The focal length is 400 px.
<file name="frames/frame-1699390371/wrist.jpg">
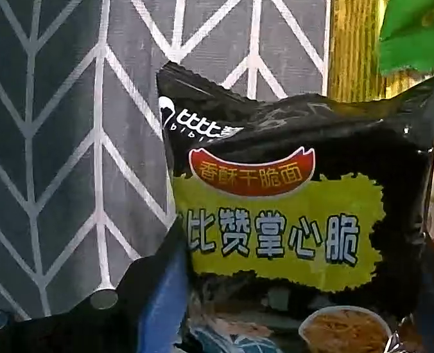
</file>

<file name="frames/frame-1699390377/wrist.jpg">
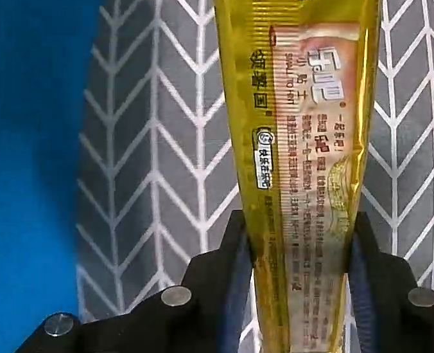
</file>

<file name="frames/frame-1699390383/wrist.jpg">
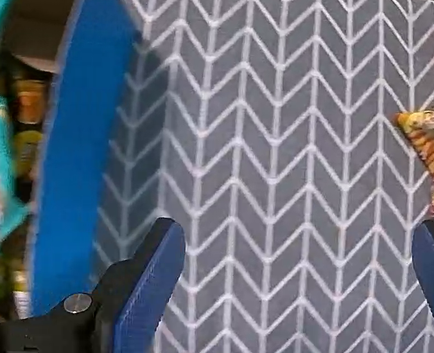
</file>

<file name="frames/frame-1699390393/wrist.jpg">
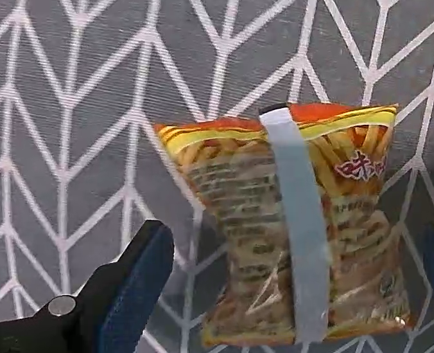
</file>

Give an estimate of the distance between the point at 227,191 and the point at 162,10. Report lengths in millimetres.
approximately 65 millimetres
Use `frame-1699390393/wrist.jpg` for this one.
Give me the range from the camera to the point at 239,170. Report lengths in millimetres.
approximately 116 millimetres
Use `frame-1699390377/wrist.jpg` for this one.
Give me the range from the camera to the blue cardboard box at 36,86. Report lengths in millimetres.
approximately 163 millimetres
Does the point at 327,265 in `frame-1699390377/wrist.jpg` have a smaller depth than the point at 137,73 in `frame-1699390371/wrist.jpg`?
yes
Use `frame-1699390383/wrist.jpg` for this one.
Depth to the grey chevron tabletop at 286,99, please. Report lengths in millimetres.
approximately 291 millimetres
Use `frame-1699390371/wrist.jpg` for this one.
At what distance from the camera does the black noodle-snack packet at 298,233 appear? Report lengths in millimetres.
approximately 88 millimetres
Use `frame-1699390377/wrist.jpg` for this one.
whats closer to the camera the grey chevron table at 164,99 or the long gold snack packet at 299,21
the long gold snack packet
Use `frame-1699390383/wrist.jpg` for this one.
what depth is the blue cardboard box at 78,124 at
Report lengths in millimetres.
approximately 225 millimetres
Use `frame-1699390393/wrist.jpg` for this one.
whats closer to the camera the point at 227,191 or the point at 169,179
the point at 227,191
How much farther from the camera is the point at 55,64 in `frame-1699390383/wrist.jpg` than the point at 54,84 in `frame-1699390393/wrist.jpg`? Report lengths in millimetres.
163 millimetres
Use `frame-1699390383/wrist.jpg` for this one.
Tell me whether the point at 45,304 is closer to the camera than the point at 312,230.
yes
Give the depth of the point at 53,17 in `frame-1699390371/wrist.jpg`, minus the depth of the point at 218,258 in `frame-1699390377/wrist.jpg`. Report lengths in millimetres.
25 millimetres
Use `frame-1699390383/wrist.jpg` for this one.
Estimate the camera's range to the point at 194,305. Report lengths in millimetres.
approximately 290 millimetres
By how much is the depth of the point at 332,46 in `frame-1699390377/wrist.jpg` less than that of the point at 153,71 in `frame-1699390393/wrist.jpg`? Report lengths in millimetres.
55 millimetres
